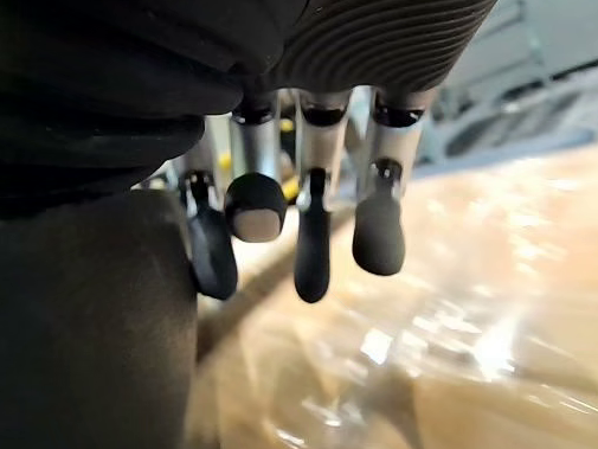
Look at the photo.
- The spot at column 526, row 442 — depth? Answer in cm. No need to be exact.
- 11 centimetres.
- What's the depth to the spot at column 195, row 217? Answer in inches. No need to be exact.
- 4 inches.
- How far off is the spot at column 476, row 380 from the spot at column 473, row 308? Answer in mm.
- 38 millimetres.
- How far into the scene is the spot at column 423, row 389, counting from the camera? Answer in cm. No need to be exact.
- 14 centimetres.
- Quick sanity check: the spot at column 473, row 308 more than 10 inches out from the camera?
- No.
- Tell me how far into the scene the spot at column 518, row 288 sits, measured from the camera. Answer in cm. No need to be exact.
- 17 centimetres.
